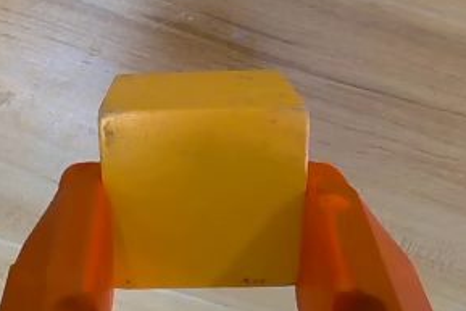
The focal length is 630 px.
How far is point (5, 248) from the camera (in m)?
0.238
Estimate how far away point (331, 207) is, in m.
0.119
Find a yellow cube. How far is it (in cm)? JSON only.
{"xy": [202, 149], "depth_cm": 12.5}
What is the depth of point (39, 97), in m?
0.219
